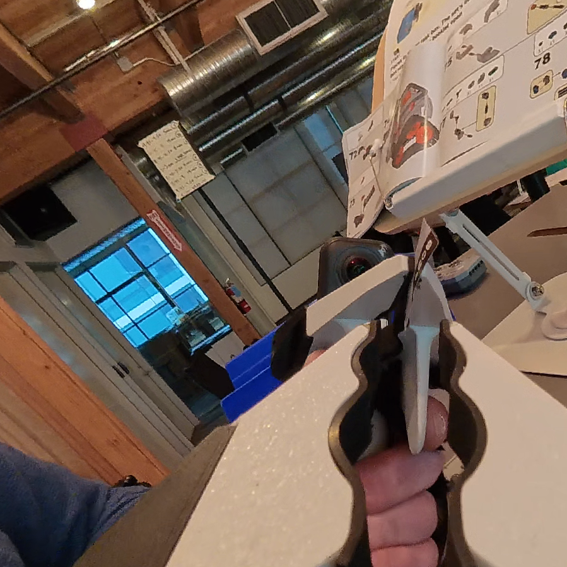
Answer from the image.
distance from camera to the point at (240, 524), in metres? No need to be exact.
0.07 m
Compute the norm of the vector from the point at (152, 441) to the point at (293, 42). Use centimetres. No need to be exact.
395 cm
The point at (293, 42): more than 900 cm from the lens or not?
No
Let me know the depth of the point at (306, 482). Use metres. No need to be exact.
0.08 m
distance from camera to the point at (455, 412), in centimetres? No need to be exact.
10 cm
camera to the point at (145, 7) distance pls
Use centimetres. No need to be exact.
476 cm
